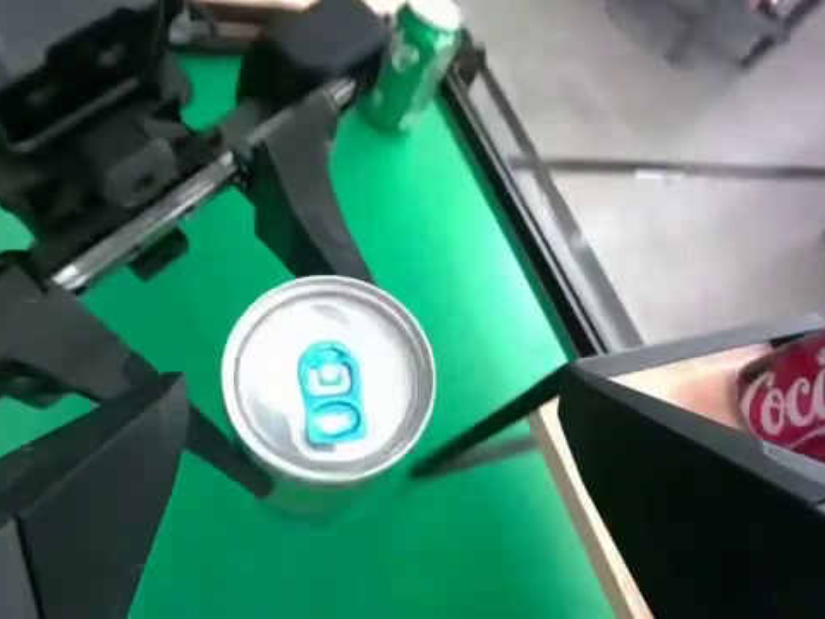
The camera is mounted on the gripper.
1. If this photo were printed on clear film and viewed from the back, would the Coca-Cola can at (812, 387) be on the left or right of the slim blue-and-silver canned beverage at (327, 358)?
left
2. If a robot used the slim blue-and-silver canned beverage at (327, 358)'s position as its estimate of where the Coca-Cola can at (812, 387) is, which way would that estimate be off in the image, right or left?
left
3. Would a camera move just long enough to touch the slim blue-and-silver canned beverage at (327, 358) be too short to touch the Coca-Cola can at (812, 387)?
yes
